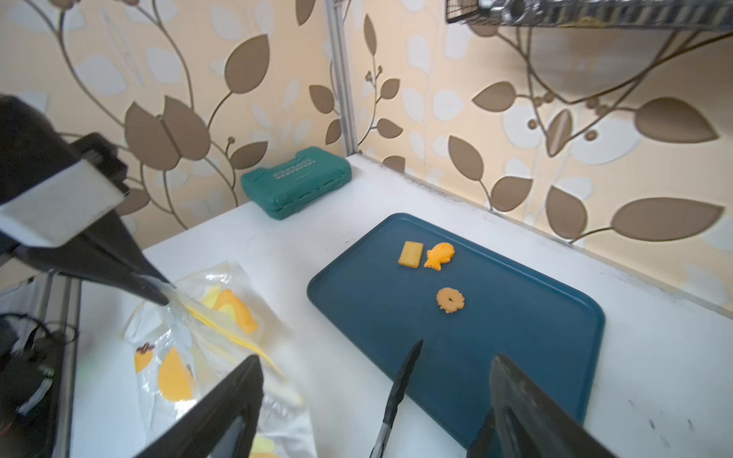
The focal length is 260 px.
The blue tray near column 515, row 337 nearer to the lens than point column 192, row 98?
Yes
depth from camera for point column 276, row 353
It's about 361 mm away.
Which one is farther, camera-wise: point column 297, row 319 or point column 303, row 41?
The more distant is point column 303, row 41.
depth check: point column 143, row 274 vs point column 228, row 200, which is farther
The farther one is point column 228, row 200.
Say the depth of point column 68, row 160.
Looks like 117 mm.
